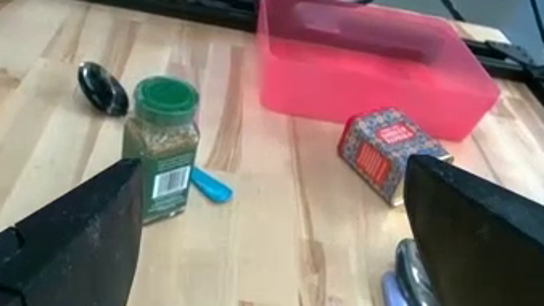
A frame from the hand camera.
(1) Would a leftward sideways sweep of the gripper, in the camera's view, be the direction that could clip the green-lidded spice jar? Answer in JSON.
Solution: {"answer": "yes"}
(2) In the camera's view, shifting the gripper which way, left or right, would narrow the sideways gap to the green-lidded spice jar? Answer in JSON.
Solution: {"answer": "left"}
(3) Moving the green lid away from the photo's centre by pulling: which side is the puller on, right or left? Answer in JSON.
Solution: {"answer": "left"}
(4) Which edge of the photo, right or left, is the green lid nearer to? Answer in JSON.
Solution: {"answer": "left"}
